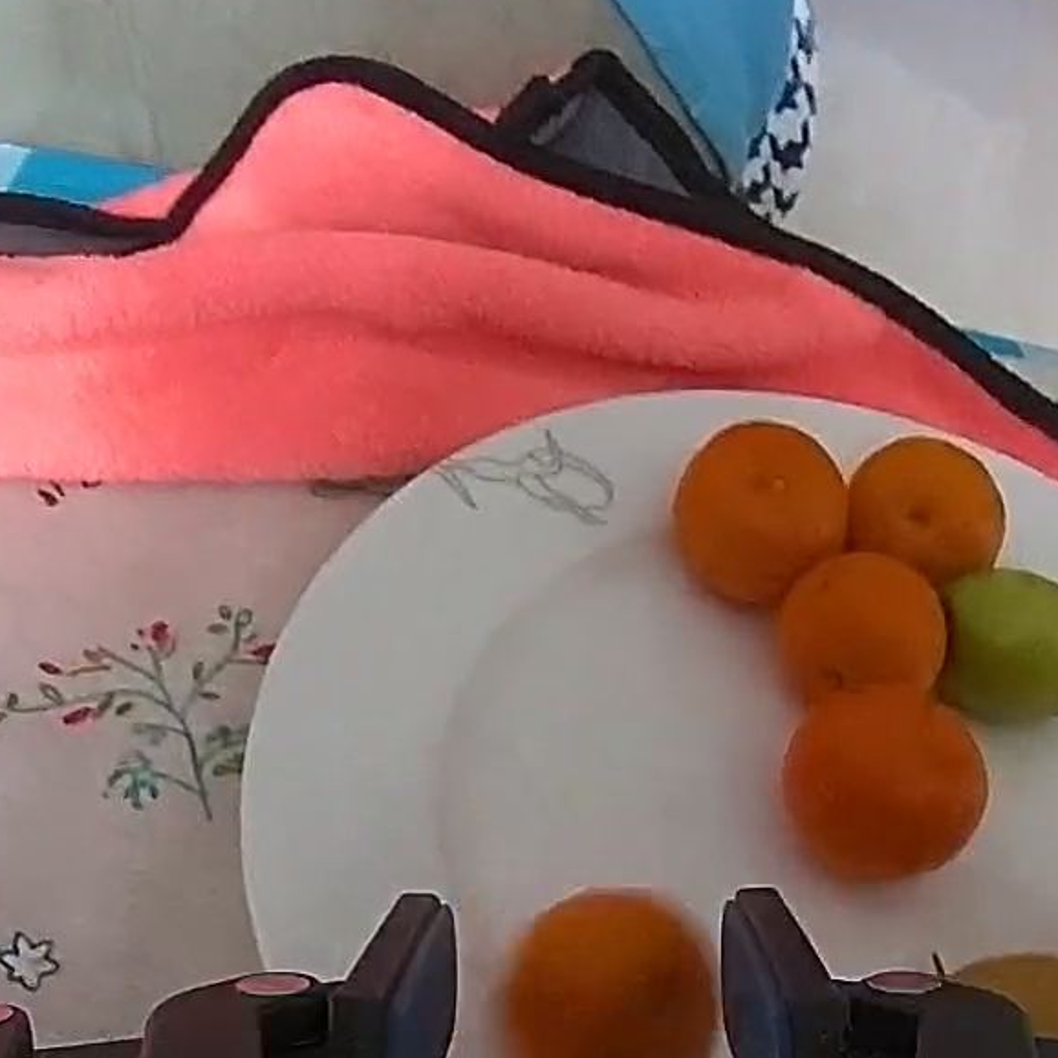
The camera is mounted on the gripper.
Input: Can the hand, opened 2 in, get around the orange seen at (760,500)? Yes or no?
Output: Yes.
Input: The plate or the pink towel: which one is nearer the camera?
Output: The plate.
